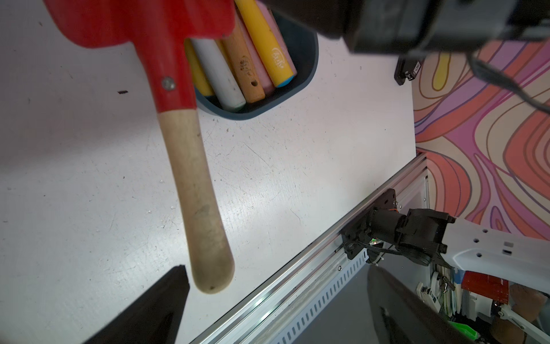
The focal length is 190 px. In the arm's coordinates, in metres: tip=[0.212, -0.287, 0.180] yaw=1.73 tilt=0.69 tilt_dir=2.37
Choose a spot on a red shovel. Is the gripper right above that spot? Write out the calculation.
Red shovel: pixel (153, 24)
Where the gripper would land: (200, 204)
Offset right in the picture ≈ -0.046 m
Offset up in the picture ≈ 0.108 m
Picture right, in the arm's axes = (cos(yaw), sin(yaw)) = (cos(1.73), sin(1.73)) = (-0.159, 0.987)
Picture up, in the arm's axes = (-sin(yaw), cos(yaw)) = (-0.987, -0.159)
Move = offset right · picture right + offset up · picture up = -0.046 · (-0.159, 0.987) + 0.108 · (-0.987, -0.159) = (-0.099, -0.063) m
Goal = tip + move = (0.212, -0.287) + (-0.099, -0.063) = (0.113, -0.350) m
Length of the move = √((-0.099)² + (-0.063)²) = 0.117 m
Lined up (within 0.02 m)? 0.117 ≥ 0.02, so no
